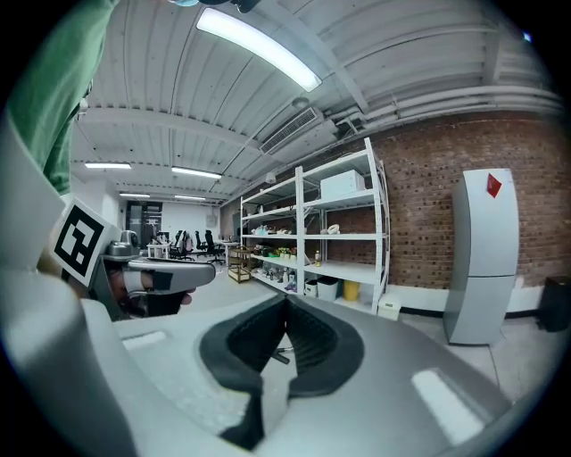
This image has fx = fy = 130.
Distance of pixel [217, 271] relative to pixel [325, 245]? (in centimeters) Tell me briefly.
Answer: As the crow flies, pixel [325, 245] to pixel [217, 271] is 293.9 centimeters.
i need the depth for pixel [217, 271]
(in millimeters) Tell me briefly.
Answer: The range from the camera to pixel [217, 271] is 3321 millimeters.
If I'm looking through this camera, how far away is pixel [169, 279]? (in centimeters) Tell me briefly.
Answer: The range from the camera to pixel [169, 279] is 11.5 centimeters.
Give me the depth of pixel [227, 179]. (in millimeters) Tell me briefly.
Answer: The distance from the camera to pixel [227, 179] is 3875 millimeters.
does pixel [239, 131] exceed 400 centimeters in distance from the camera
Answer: no
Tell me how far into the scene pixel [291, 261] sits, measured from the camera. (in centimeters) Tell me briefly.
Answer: From the viewpoint of this photo, pixel [291, 261] is 208.4 centimeters away.
